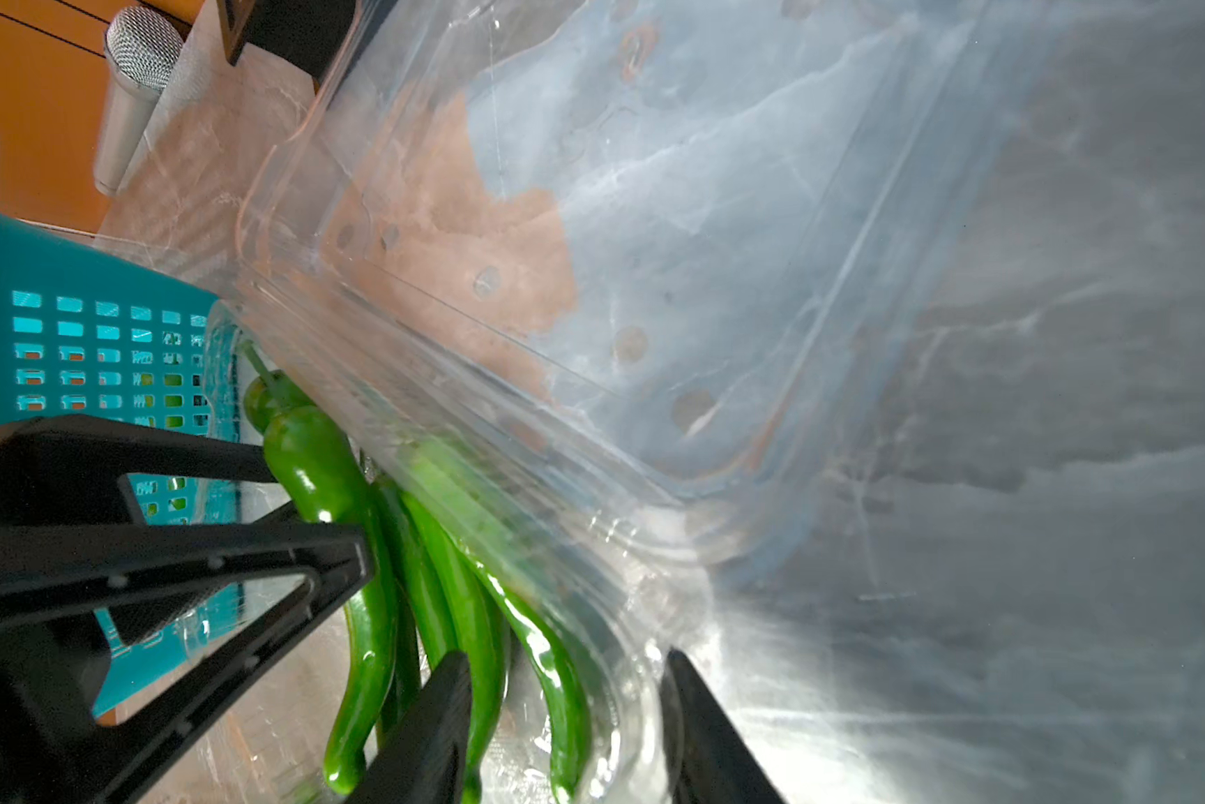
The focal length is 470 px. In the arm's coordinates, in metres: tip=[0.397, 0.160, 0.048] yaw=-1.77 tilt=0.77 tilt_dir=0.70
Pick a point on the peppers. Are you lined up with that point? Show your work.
Peppers: pixel (473, 615)
Spot straight below the gripper: (645, 617)
Gap right in the image ~ -0.046 m
Gap up in the image ~ -0.006 m
Image right, in the arm's axes = (cos(yaw), sin(yaw)) = (cos(-1.77), sin(-1.77)) = (-0.198, -0.980)
Image up, in the arm's axes = (-sin(yaw), cos(yaw)) = (0.980, -0.198)
Move = gap right * image right + gap up * image up = -0.046 * (-0.198, -0.980) + (-0.006) * (0.980, -0.198) = (0.003, 0.046) m
Goal = tip + move = (0.397, 0.160) + (0.003, 0.046) = (0.400, 0.206) m
Length of the move = sqrt(0.003**2 + 0.046**2) = 0.046 m
Lined up (within 0.02 m)? 0.046 >= 0.02, so no
